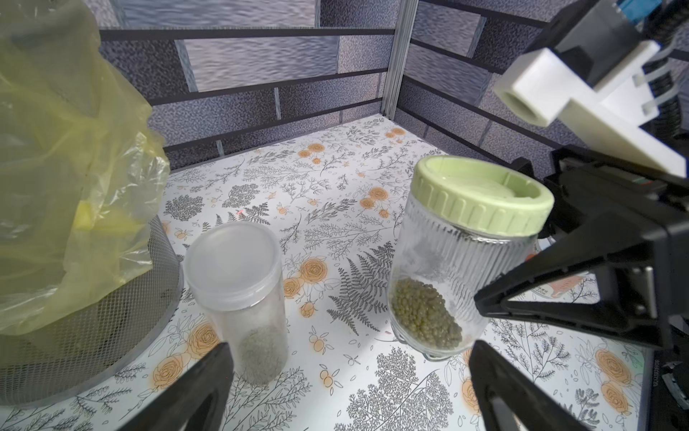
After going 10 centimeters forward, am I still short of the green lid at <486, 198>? Nope
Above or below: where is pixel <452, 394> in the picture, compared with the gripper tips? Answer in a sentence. Pixel <452, 394> appears below the gripper tips in the picture.
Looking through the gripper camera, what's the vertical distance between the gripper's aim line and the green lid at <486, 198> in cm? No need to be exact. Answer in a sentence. In the wrist camera image, the vertical offset of the green lid at <486, 198> from the gripper's pointing line is 4 centimeters up.
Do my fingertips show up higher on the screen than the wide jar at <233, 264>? Nope.
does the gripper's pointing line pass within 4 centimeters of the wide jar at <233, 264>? Nope
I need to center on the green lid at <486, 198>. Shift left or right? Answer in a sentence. To reach the green lid at <486, 198>, the hand has to go right.
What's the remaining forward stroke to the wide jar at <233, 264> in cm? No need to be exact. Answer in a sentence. The fingertips would come level with the wide jar at <233, 264> after a forward move of 5 centimeters.
